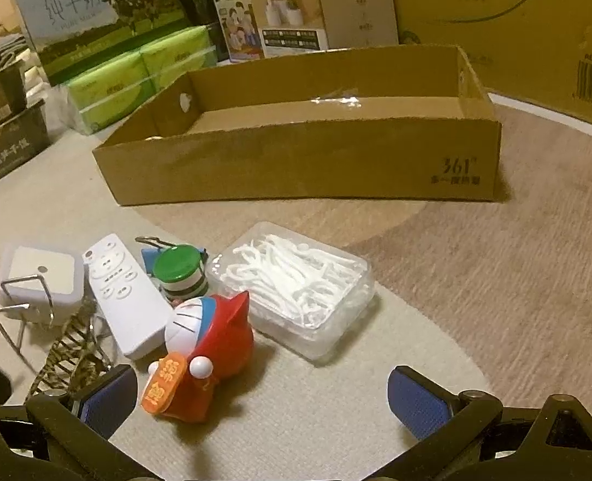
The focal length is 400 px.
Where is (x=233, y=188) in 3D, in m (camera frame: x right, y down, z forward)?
(-0.050, -0.043, 0.330)

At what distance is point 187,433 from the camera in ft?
0.60

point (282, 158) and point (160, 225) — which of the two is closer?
point (282, 158)

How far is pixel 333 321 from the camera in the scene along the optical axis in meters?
0.20

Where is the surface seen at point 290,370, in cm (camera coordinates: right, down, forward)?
(-0.2, 6.8, 20.6)

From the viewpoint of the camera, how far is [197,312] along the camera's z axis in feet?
0.62

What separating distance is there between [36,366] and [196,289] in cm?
13.2

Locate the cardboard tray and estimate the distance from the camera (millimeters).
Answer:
[307, 156], 295 millimeters

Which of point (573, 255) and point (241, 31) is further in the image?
point (241, 31)

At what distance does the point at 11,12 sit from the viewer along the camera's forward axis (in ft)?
3.82

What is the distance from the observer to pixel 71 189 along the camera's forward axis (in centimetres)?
43.9

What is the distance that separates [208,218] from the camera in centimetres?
32.9

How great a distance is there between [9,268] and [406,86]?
439 millimetres

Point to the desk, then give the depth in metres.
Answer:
(537,304), 0.209 metres

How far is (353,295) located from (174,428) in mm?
116

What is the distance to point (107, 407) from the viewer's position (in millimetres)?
99

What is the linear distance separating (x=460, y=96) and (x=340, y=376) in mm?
360

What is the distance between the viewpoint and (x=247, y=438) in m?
0.18

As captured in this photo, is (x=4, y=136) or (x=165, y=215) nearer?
(x=165, y=215)
